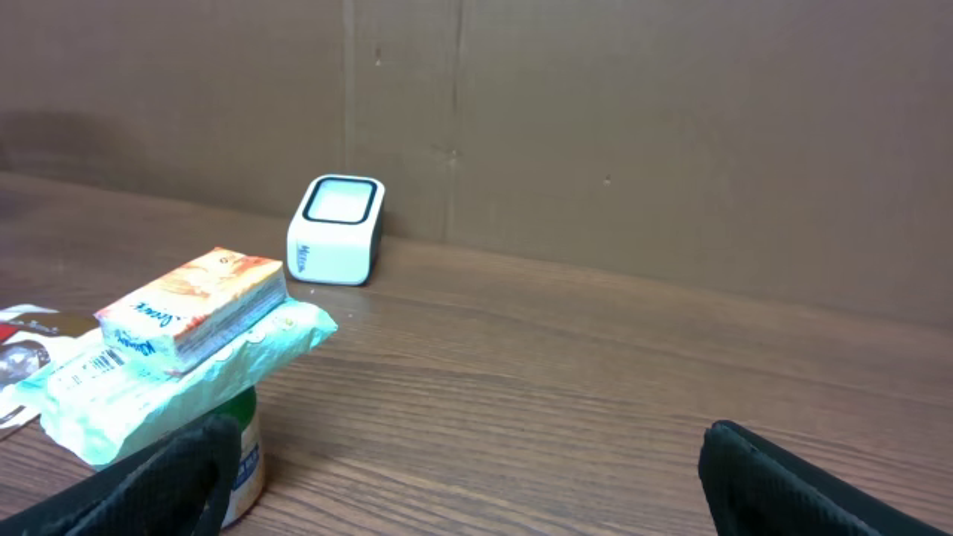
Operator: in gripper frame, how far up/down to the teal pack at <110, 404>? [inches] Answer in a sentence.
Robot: The up/down offset of the teal pack at <110, 404> from the tool axis, in gripper coordinates, is 3 inches down.
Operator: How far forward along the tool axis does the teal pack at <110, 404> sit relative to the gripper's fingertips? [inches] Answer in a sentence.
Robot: The gripper's remaining advance to be level with the teal pack at <110, 404> is 4 inches.
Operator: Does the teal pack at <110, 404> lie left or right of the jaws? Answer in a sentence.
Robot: Relative to the end effector, the teal pack at <110, 404> falls on the left.
